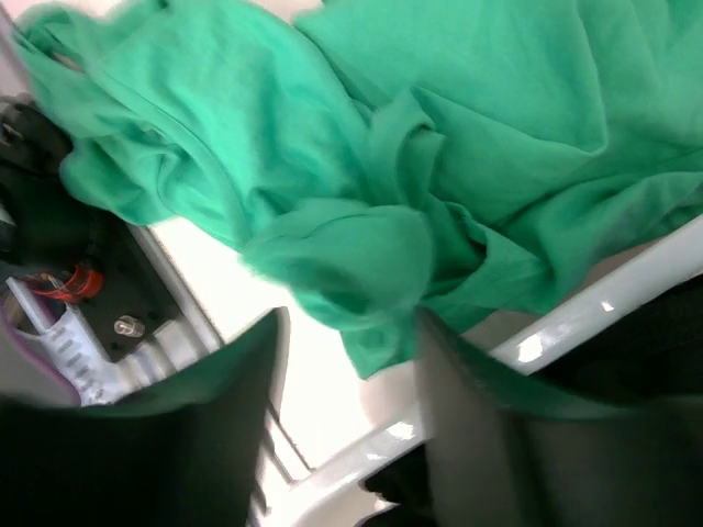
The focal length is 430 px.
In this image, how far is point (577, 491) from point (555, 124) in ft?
0.58

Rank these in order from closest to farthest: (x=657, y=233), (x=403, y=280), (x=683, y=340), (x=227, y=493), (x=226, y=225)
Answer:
(x=227, y=493) < (x=683, y=340) < (x=403, y=280) < (x=657, y=233) < (x=226, y=225)

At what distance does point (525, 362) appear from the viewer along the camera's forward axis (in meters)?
0.15

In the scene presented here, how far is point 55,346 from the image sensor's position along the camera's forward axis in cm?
32.8

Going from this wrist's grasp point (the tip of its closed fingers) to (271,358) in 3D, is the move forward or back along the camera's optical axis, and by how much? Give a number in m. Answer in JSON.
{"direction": "back", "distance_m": 0.030}

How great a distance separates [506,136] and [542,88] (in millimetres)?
25

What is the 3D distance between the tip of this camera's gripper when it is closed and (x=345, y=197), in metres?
0.09

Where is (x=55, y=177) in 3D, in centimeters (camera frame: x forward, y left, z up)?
(28.2, 19.8, 6.1)

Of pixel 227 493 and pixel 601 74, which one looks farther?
pixel 601 74

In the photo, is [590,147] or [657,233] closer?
[590,147]

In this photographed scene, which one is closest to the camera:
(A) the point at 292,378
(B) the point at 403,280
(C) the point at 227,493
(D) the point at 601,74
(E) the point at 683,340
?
(C) the point at 227,493

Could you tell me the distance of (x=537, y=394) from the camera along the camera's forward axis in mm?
75

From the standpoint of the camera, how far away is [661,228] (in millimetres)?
205

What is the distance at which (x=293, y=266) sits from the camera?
0.15 meters

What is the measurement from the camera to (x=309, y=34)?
0.22 meters

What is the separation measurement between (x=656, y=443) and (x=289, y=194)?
0.20m

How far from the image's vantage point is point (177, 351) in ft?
0.98

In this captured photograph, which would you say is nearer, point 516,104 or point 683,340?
point 683,340

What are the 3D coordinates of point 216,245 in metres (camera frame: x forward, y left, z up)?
(0.290, 0.092, 0.016)

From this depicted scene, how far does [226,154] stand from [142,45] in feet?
0.25

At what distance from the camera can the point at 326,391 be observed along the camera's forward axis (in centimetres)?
27.7

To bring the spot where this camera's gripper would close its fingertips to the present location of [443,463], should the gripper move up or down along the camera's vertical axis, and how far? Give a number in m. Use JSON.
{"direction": "down", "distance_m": 0.028}

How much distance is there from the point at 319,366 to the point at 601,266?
0.17 meters

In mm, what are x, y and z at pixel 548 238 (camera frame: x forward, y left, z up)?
(203, -93, 14)

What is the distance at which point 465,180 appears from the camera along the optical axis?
20.6cm

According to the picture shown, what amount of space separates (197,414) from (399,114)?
168mm

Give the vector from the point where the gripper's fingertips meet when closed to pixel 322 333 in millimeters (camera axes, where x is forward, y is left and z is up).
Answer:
(126, 18, -23)
